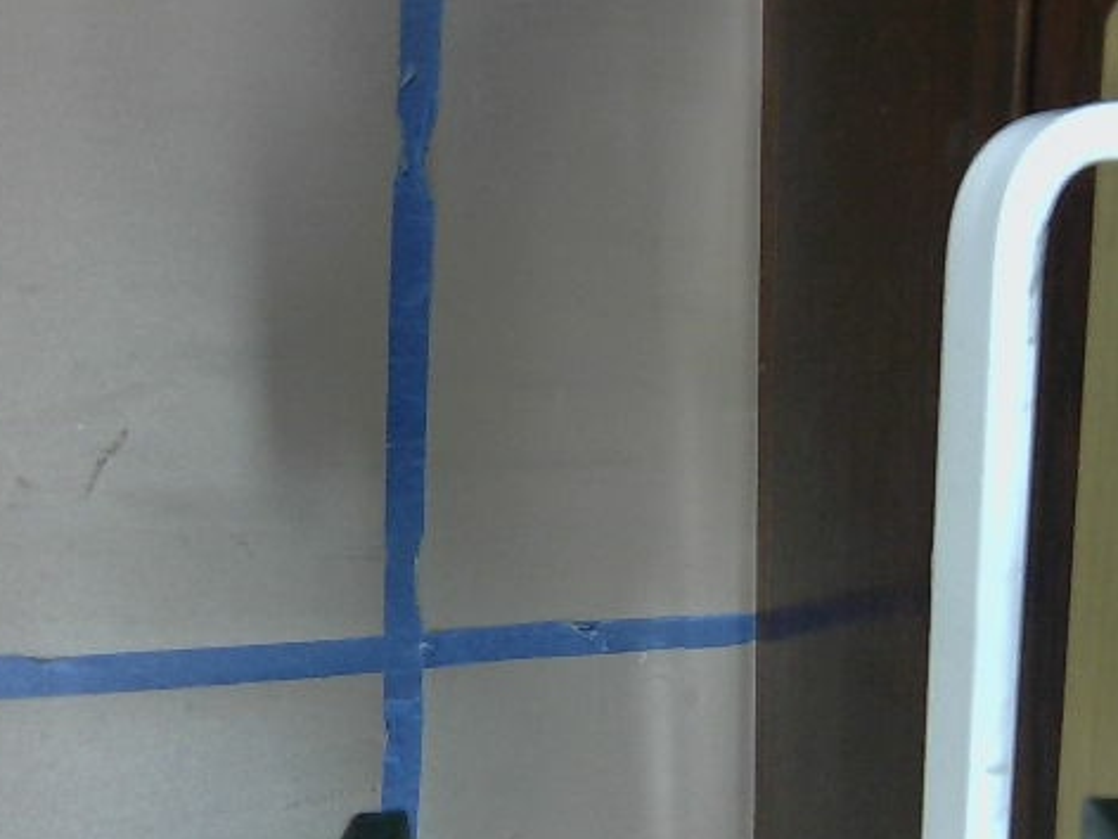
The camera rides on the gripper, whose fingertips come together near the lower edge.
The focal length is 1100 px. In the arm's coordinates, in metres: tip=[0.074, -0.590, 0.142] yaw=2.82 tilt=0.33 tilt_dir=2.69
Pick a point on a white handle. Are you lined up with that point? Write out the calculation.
White handle: pixel (1022, 169)
Where the gripper would land: (528, 571)
Gap right in the picture ≈ 0.034 m
Gap up in the picture ≈ 0.093 m
Picture right, in the arm's axes = (cos(yaw), sin(yaw)) = (cos(2.82), sin(2.82)) = (-0.949, 0.316)
Picture up, in the arm's axes = (-sin(yaw), cos(yaw)) = (-0.316, -0.949)
Move = gap right · picture right + gap up · picture up = 0.034 · (-0.949, 0.316) + 0.093 · (-0.316, -0.949) = (-0.062, -0.078) m
Target = tip + move = (0.074, -0.590) + (-0.062, -0.078) = (0.012, -0.668) m
Length of the move = √((-0.062)² + (-0.078)²) = 0.100 m
Lined up (within 0.02 m)? 0.100 ≥ 0.02, so no
